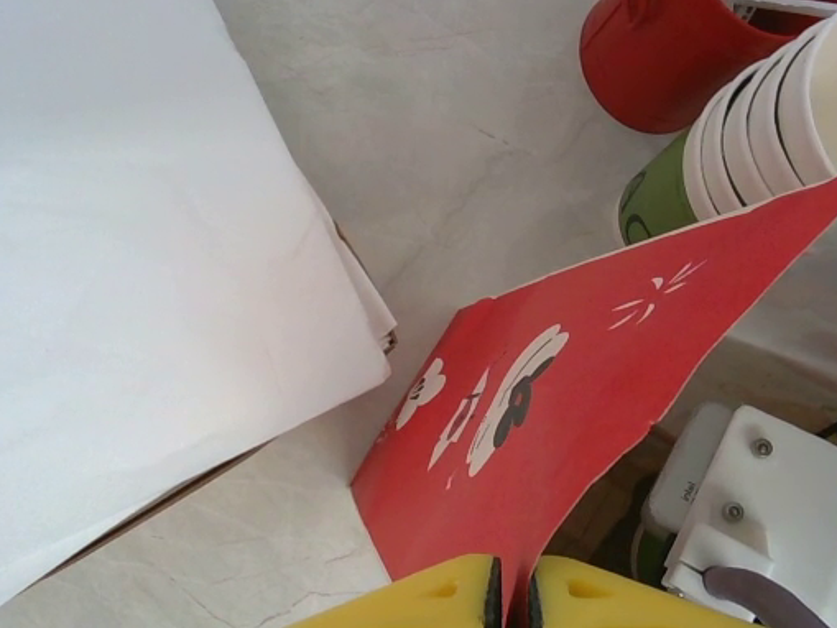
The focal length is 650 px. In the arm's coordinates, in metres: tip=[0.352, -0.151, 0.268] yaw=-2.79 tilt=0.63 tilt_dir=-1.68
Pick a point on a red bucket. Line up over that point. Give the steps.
Red bucket: pixel (660, 46)
Spot straight below the gripper: (434, 525)
Offset right in the image ≈ 0.134 m
Offset up in the image ≈ 0.202 m
Image right, in the arm's axes = (cos(yaw), sin(yaw)) = (cos(-2.79), sin(-2.79)) = (-0.939, -0.344)
Image up, in the arm's axes = (-sin(yaw), cos(yaw)) = (0.344, -0.939)
Move = offset right × image right + offset up × image up = 0.134 × (-0.939, -0.344) + 0.202 × (0.344, -0.939) = (-0.056, -0.236) m
Target = tip + move = (0.352, -0.151) + (-0.056, -0.236) = (0.296, -0.387) m
Distance to move = √((-0.056)² + (-0.236)²) = 0.243 m
Already lined up (within 0.02 m)? 0.243 ≥ 0.02, so no
